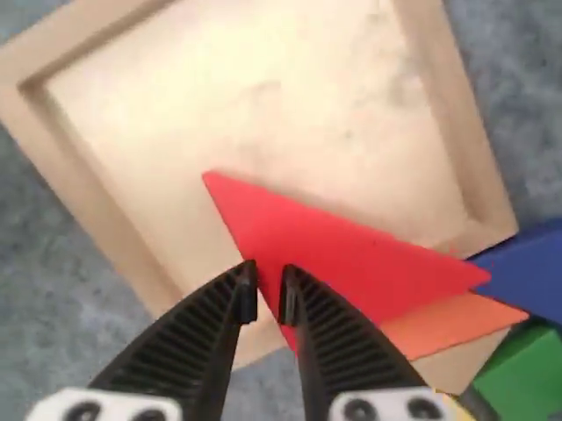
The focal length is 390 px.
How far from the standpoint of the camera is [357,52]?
0.114 m

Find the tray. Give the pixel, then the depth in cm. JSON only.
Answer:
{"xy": [86, 195], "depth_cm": 12.0}

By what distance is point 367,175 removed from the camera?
0.126 m

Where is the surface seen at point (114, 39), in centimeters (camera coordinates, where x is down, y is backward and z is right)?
(-4.7, -11.0, -4.8)

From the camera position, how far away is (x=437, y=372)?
147 mm

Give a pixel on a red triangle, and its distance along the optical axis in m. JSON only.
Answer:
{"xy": [342, 254], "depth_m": 0.126}

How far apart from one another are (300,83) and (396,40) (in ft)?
0.097

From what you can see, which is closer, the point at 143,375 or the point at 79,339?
the point at 143,375

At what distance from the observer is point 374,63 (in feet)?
0.378

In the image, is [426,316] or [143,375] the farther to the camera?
[426,316]

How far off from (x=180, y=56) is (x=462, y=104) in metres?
0.082

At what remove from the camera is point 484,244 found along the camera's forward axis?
0.130m

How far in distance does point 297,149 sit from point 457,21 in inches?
2.30

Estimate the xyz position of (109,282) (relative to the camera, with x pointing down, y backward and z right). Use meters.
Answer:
(0.025, -0.136, -0.062)

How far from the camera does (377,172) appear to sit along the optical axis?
0.125 meters

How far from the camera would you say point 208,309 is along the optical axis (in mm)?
102

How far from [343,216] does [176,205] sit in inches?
2.13

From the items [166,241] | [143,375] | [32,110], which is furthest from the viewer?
[166,241]

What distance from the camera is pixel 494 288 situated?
13.4 centimetres
